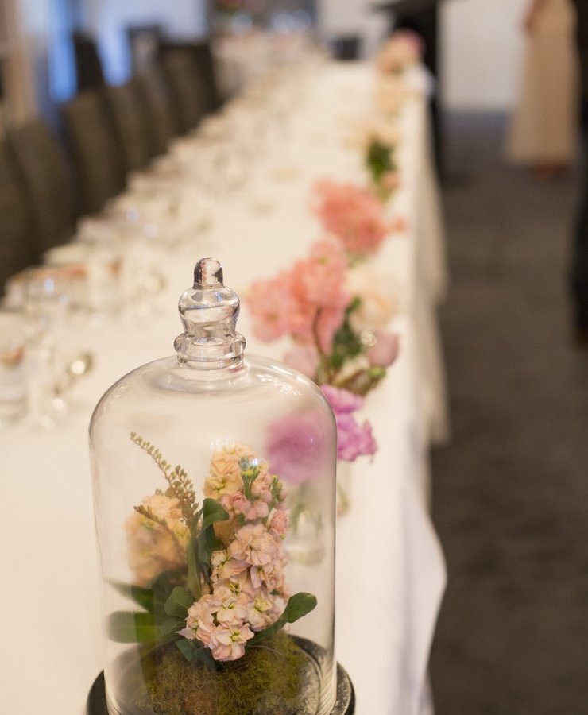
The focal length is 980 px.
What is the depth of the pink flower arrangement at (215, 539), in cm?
71.2
